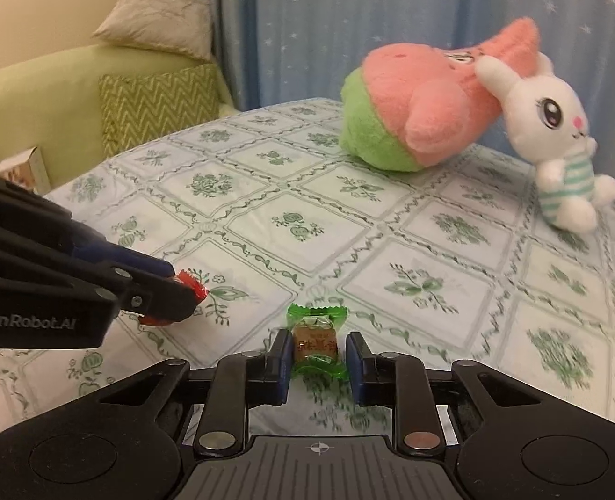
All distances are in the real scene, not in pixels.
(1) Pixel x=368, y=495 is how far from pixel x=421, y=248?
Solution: 21.3 cm
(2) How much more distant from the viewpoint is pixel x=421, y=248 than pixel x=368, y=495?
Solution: 19.7 cm
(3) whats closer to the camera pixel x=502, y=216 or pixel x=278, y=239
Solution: pixel x=278, y=239
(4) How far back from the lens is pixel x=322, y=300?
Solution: 19.8 cm
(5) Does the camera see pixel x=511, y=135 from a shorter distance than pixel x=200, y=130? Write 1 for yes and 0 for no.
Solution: 1
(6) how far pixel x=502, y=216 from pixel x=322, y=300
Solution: 20.1 cm
